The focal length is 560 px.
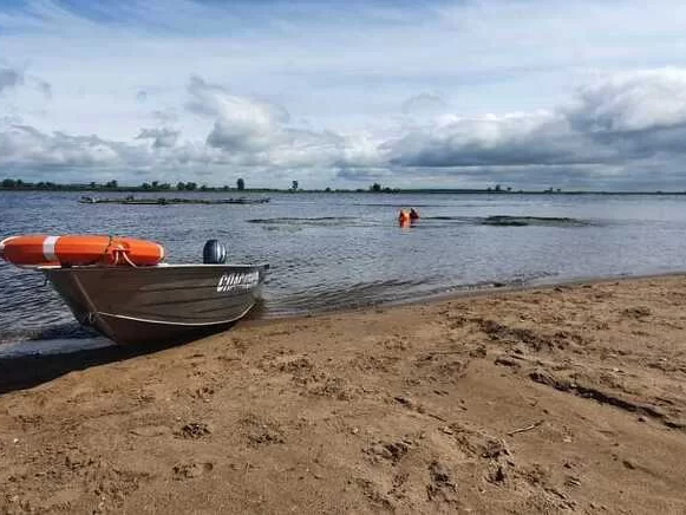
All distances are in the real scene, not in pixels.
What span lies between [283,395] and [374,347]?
1.96m

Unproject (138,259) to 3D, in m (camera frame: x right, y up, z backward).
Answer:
(-2.60, -0.02, -7.15)

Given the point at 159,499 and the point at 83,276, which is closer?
the point at 159,499

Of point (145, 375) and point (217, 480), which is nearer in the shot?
point (217, 480)

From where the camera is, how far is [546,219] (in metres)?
45.2

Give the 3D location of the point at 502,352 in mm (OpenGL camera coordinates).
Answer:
(1839, -1098, -6494)

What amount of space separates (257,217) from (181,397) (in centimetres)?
4299

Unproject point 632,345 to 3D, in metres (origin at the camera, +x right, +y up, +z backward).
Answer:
(3.45, -1.05, -6.72)

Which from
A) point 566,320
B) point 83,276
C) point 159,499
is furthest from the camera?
point 566,320

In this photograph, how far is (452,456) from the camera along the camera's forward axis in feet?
13.1

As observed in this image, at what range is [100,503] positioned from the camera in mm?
3484

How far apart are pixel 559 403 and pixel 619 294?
656cm

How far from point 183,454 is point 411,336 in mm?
4100

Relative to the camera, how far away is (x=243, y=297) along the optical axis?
9.42m

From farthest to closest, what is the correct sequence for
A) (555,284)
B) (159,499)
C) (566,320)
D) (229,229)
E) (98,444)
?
(229,229)
(555,284)
(566,320)
(98,444)
(159,499)

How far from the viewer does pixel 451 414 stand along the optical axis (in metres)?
4.80

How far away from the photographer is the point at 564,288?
38.8 feet

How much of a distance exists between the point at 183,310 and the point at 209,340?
2.55 ft

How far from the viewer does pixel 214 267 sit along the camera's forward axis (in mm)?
8053

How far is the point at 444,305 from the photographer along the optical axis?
10.2m

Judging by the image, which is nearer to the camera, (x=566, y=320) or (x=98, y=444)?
(x=98, y=444)

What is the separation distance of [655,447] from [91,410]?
474cm

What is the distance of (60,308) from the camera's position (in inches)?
419
